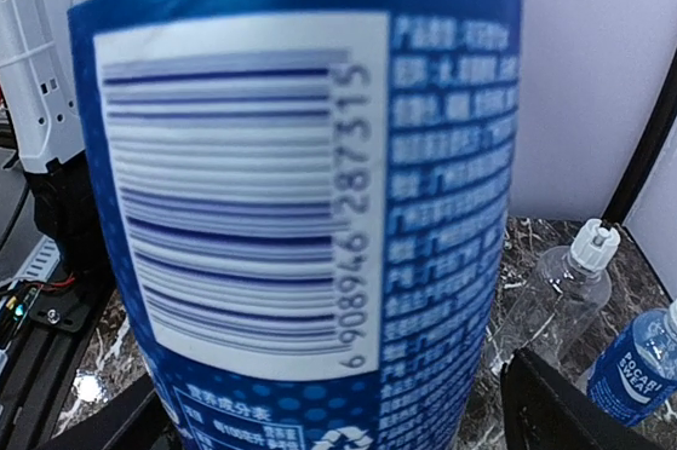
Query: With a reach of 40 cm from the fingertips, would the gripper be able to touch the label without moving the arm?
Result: yes
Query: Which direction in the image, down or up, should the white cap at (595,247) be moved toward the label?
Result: down
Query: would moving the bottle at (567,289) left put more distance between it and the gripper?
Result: no
